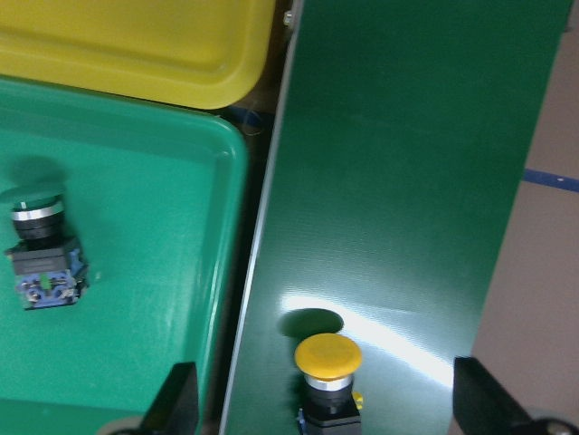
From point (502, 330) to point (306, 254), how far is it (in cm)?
21.7

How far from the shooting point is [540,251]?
1.131 ft

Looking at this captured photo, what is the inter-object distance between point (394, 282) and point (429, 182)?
0.06m

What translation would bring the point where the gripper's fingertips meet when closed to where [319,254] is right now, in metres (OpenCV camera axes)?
(0.005, -0.036, 0.084)

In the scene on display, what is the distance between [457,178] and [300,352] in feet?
0.45

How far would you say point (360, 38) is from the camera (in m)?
0.22

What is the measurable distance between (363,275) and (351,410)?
0.266 feet

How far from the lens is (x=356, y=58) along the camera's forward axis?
22.3cm

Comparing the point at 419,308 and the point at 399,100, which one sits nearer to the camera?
the point at 399,100

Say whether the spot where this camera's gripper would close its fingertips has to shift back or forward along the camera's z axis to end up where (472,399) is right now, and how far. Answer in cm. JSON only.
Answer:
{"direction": "back", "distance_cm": 3.2}

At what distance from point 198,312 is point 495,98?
9.32 inches

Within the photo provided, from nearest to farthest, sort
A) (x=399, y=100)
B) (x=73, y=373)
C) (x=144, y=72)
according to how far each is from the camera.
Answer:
(x=399, y=100)
(x=144, y=72)
(x=73, y=373)

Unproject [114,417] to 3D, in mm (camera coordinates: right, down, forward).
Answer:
(-134, 151, 318)

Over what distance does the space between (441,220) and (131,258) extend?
0.693 feet

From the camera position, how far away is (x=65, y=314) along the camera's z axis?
0.30m

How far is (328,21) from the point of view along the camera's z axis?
0.22 meters

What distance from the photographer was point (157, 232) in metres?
0.30

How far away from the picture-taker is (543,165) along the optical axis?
32.8 cm

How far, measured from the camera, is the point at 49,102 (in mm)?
252

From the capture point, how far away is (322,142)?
0.755 ft

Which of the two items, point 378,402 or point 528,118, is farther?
point 378,402

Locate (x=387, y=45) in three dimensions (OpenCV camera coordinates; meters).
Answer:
(0.051, -0.091, 0.224)

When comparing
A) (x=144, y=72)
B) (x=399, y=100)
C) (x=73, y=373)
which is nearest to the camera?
(x=399, y=100)

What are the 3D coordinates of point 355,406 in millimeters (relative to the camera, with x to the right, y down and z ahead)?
(38, 114, 254)

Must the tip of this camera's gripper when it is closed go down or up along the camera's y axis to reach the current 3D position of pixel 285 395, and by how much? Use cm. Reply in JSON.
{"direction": "down", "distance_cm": 5.2}

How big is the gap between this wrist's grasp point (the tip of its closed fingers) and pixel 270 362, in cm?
10.2
